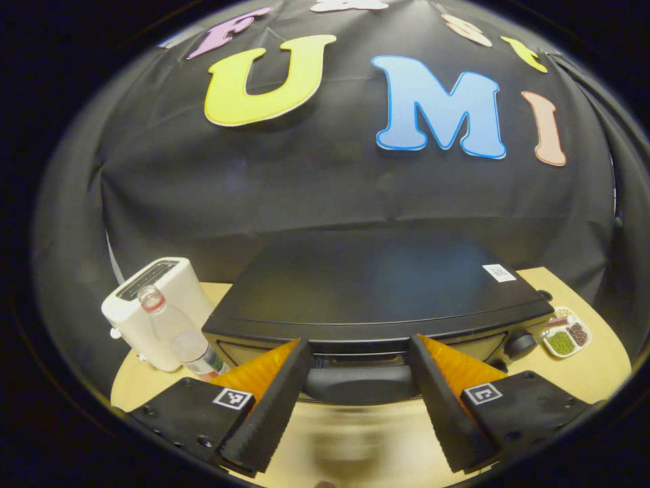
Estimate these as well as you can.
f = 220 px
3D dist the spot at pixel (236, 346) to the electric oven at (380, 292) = 149 millimetres.
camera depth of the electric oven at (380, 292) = 195 millimetres.
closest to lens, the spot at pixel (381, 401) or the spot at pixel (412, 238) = The spot at pixel (381, 401).
